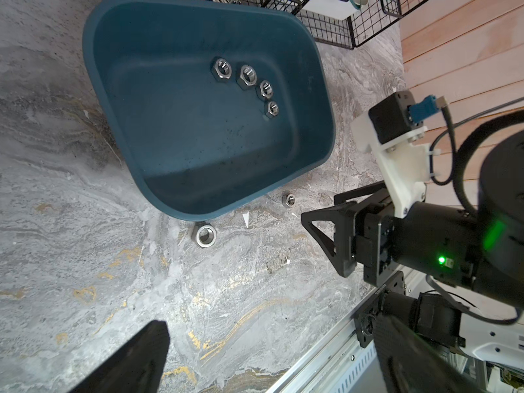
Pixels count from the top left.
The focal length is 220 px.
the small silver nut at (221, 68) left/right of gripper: left
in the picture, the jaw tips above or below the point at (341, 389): above
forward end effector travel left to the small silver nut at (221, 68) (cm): 23.1
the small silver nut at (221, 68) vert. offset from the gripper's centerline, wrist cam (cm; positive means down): -10.1
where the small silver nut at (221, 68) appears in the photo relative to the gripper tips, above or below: above
